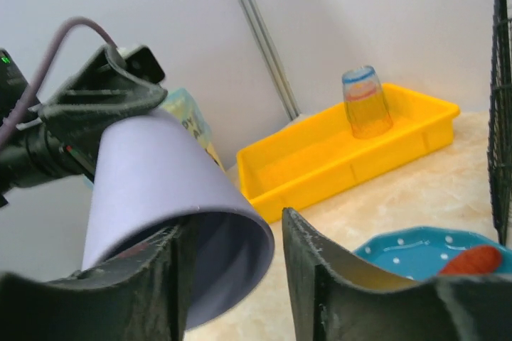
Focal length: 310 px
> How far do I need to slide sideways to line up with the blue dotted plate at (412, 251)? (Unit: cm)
19.4 right
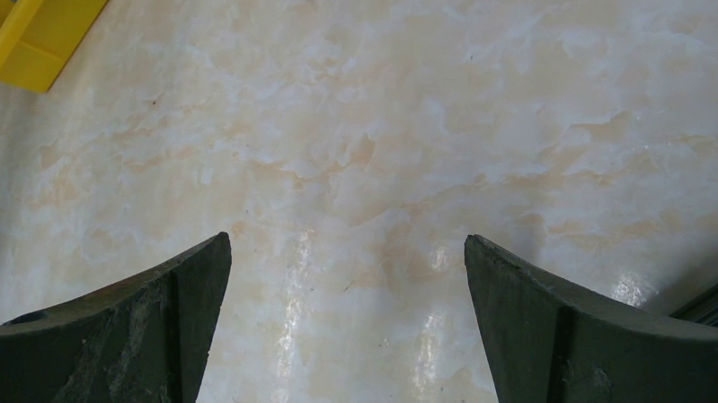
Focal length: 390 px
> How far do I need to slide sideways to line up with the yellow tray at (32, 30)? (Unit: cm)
30.4 left
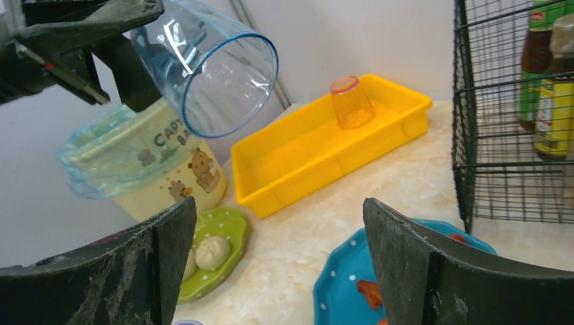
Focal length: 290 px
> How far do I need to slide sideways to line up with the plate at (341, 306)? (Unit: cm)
6.5 right
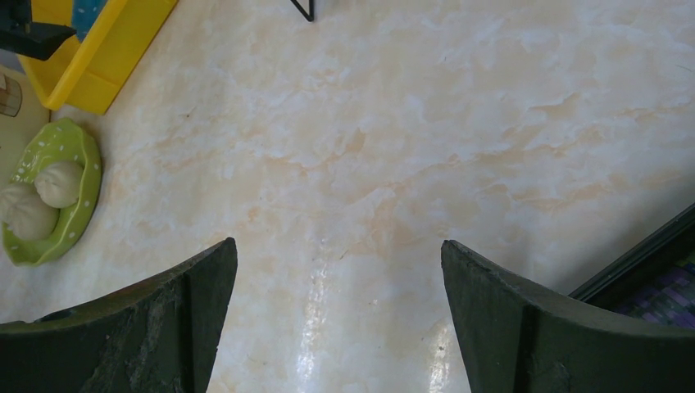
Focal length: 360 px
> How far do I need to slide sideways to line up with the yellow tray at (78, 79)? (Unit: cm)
30.8 left
